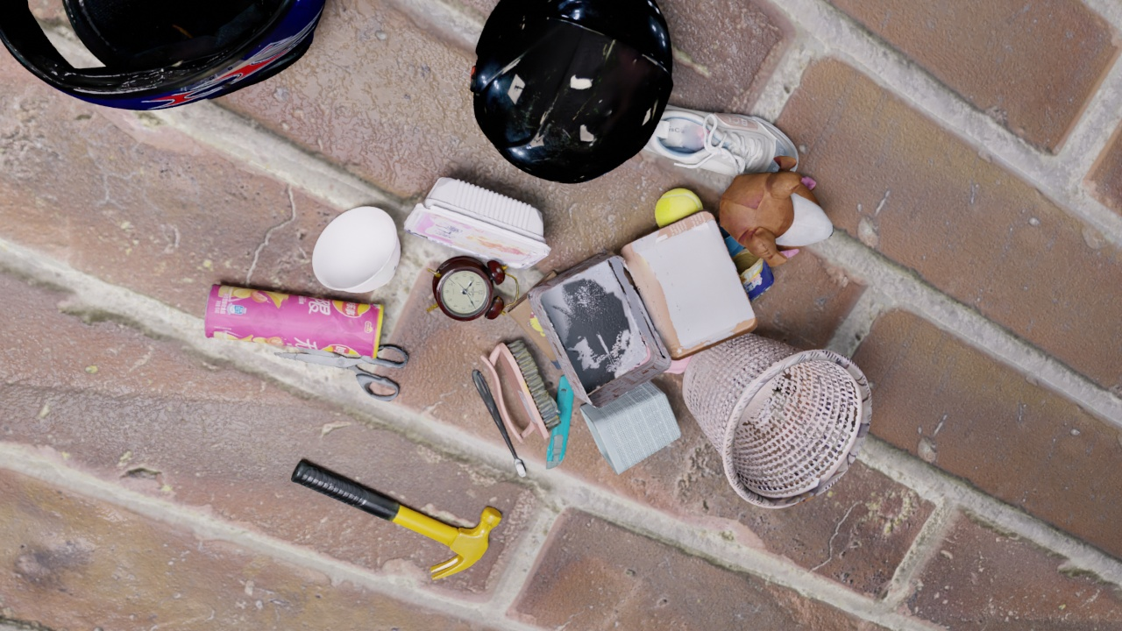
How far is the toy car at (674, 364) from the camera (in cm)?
116.3
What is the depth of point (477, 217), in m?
0.990
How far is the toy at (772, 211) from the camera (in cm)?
106.6
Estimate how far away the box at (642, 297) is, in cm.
107.3
